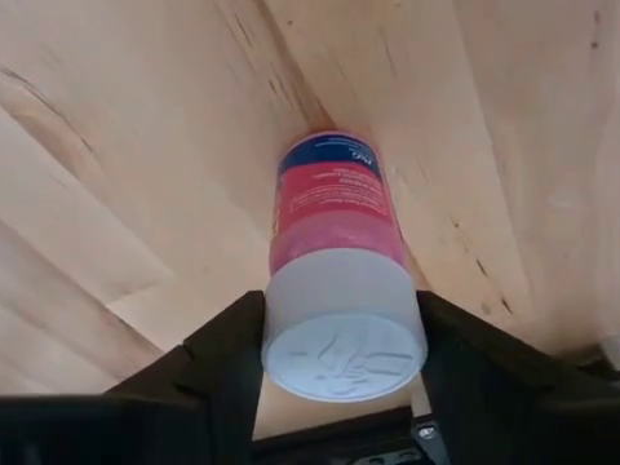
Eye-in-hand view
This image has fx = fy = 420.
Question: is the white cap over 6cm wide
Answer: no

